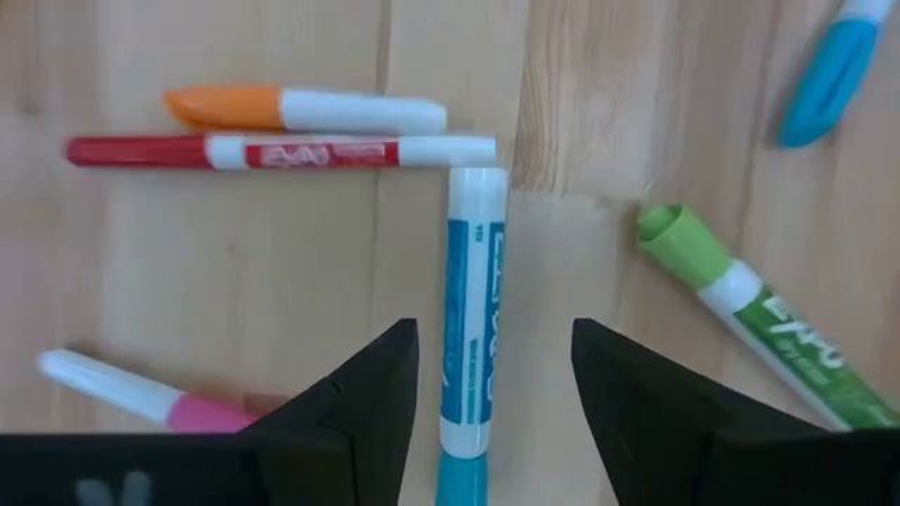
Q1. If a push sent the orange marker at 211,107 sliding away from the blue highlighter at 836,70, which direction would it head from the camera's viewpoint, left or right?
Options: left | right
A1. left

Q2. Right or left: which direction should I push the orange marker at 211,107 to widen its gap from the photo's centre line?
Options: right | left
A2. left

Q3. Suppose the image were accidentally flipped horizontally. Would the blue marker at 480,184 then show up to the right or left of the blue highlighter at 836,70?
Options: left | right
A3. right

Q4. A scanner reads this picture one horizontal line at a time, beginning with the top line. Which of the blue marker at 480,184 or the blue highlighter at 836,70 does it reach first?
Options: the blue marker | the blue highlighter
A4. the blue highlighter

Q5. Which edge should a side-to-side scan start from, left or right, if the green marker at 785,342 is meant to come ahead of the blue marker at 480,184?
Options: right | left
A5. right

